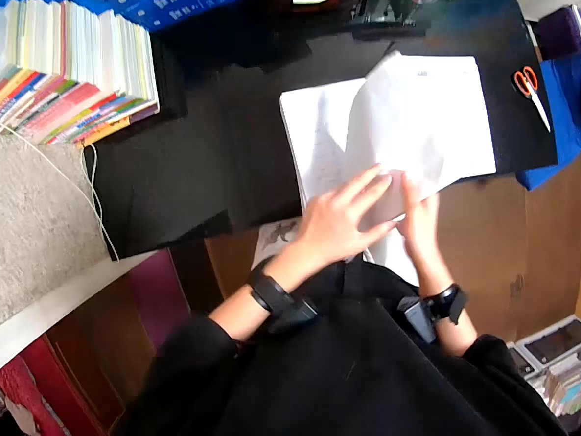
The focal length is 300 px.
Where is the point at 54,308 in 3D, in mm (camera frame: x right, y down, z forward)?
(-551, 195, 511)

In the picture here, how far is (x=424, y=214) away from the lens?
0.346 metres

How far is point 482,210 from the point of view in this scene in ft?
4.928

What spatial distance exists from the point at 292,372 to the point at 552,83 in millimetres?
1352

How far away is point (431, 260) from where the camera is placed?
0.347 m

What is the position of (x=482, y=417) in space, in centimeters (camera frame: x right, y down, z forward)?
(15.9, 16.7, 17.2)

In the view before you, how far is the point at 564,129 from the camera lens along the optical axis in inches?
31.26

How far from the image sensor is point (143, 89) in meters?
0.584

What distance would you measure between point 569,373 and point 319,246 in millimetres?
1883

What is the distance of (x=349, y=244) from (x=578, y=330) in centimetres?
228.1

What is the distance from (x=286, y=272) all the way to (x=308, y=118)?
336 millimetres

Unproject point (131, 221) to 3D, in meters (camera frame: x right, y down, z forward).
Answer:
(-0.523, 0.006, 0.891)

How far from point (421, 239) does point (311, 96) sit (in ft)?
1.217

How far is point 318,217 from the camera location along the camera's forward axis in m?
0.378

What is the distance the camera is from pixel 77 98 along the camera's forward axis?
45.7 centimetres

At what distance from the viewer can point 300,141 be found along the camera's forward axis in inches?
23.29

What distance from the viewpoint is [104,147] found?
763mm
